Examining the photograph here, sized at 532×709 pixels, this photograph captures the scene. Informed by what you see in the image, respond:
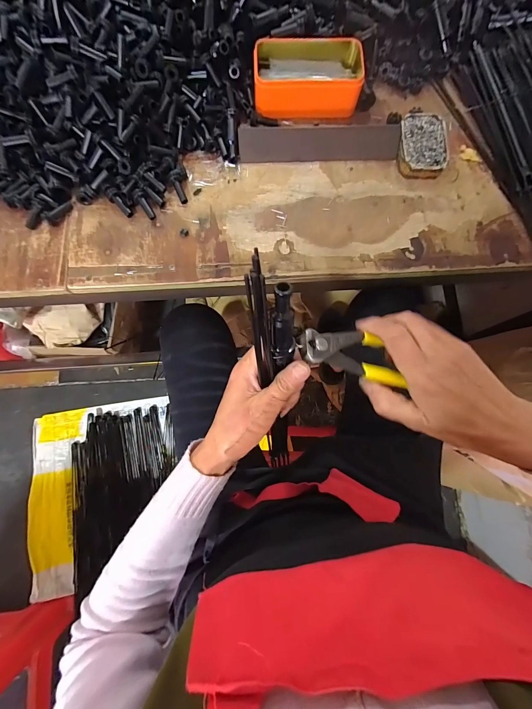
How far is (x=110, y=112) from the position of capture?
37.1 cm

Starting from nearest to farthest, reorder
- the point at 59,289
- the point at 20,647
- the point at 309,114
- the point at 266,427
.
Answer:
the point at 266,427, the point at 59,289, the point at 309,114, the point at 20,647

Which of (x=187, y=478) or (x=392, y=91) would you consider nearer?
(x=187, y=478)

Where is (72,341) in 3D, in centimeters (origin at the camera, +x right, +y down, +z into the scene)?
(-54.6, -3.7, 85.3)

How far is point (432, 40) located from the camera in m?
0.434

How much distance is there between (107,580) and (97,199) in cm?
44.3

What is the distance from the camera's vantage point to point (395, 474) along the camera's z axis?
0.451 m

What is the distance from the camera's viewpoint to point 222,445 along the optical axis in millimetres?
273

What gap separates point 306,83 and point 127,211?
0.292 m

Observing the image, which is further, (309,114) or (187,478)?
(309,114)

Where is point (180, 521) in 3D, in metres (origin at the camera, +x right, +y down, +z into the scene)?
(-0.082, 0.161, 0.291)

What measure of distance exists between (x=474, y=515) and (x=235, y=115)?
119.9 centimetres

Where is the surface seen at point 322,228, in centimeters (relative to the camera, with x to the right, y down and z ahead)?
(7.5, -16.9, 40.6)

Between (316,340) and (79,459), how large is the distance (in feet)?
3.519

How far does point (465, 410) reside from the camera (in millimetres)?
245

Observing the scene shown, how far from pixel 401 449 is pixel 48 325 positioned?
902 millimetres

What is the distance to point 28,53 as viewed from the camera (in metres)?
0.354

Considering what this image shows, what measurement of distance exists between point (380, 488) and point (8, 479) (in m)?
1.171

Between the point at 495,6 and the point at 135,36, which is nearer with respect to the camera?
the point at 135,36

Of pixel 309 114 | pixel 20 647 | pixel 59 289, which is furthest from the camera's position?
pixel 20 647

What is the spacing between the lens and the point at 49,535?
37.41 inches

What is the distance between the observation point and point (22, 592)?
0.979 metres

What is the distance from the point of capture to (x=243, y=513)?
42.6 centimetres
